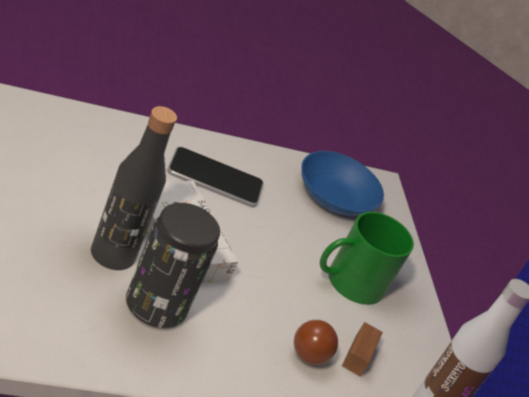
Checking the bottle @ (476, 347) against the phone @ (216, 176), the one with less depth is the bottle.
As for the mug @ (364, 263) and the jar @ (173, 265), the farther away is the mug.
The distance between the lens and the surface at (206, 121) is 2.80 m.
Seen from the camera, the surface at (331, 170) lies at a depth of 1.59 m.
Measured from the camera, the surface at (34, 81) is 2.66 m away.
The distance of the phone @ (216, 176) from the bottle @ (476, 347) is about 0.49 m.
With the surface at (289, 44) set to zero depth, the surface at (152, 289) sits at -2.13 m.
